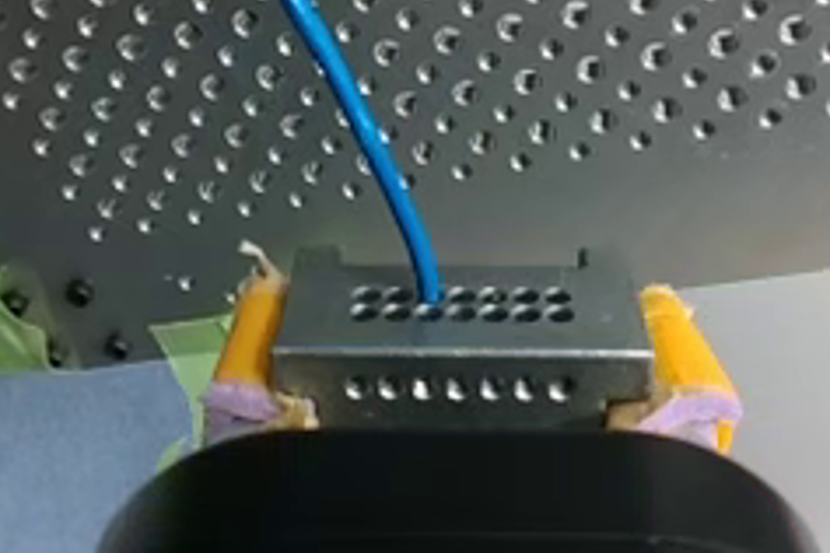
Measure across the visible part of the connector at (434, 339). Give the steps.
Physical size ≈ 4.0 cm
Opposite edges: (278, 337), (649, 343)
Size in the image = √((649 - 278)² + (343 - 337)²) = 371 px
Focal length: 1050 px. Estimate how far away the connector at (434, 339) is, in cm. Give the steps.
Distance = focal length · physical size / size in the image = 1050 · 4.0 / 371 = 11.3 cm
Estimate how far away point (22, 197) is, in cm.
38.3
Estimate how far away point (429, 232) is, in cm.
37.3
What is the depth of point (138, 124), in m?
0.356
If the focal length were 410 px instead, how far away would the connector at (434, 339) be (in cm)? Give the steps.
Distance = focal length · physical size / size in the image = 410 · 4.0 / 371 = 4.4 cm
